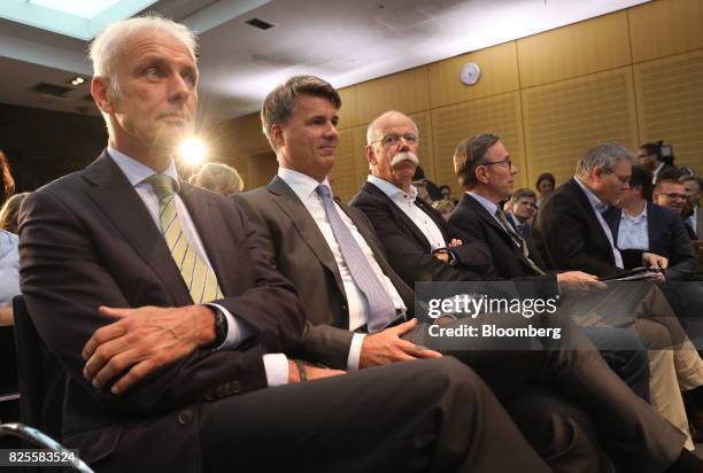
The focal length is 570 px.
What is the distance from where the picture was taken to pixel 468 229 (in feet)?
8.04

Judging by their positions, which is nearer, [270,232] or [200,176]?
[270,232]

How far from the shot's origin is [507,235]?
2447 millimetres

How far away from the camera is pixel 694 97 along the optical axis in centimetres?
618

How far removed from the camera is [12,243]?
2092mm

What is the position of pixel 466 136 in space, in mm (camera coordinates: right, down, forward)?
(1560, -1358, 7656)

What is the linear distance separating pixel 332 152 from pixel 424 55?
6.09 meters

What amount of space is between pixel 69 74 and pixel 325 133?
665 cm

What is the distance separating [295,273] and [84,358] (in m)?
0.76

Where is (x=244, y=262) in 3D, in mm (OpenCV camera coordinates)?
(-251, 61, 1326)

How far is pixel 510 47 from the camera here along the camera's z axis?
7.29 m

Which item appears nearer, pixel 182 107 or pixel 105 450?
pixel 105 450

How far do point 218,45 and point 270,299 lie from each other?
6362 mm

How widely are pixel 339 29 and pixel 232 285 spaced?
19.5 ft

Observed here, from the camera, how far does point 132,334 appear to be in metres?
0.97

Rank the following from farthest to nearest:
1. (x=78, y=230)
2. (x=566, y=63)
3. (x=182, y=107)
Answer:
(x=566, y=63) > (x=182, y=107) > (x=78, y=230)

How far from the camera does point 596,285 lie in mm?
2080

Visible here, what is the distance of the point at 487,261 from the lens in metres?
2.28

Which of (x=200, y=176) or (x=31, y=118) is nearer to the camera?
(x=200, y=176)

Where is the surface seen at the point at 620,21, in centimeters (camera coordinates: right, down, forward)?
(311, -248, 653)

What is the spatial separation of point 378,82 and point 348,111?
67cm

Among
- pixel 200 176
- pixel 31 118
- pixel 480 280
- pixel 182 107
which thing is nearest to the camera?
pixel 182 107

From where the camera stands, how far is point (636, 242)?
9.69 feet
